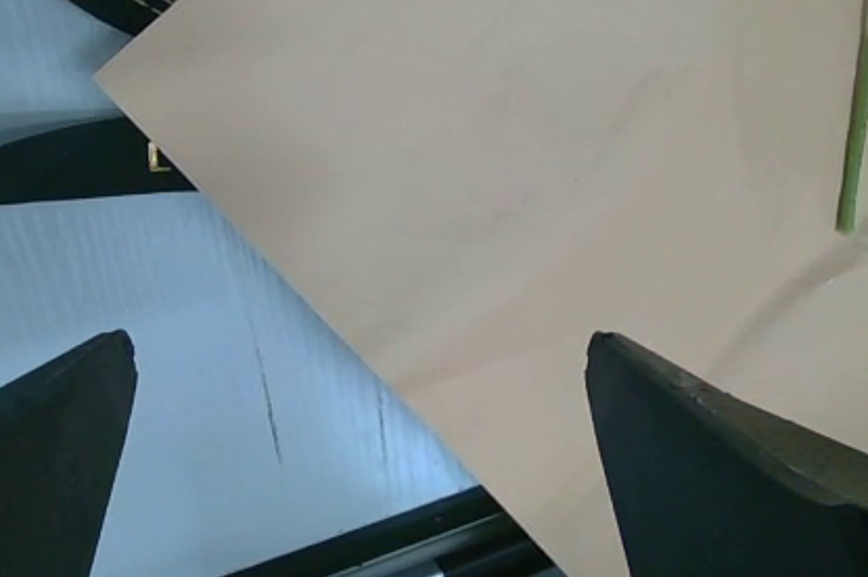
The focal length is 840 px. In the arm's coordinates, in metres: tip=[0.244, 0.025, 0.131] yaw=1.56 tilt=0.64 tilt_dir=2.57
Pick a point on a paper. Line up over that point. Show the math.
Paper: pixel (513, 88)
Going straight down, the gripper lands at: (223, 195)
Gap right in the picture ≈ 0.096 m
Gap up in the picture ≈ 0.025 m
Picture right, in the arm's axes = (cos(yaw), sin(yaw)) = (cos(1.56), sin(1.56)) = (0.011, 1.000)
Picture up, in the arm's axes = (-sin(yaw), cos(yaw)) = (-1.000, 0.011)
Move = gap right · picture right + gap up · picture up = 0.096 · (0.011, 1.000) + 0.025 · (-1.000, 0.011) = (-0.024, 0.096) m
Goal = tip + move = (0.244, 0.025) + (-0.024, 0.096) = (0.220, 0.121) m
Length of the move = √((-0.024)² + 0.096²) = 0.099 m
Lined up before moving (within 0.02 m)? 0.099 ≥ 0.02, so no
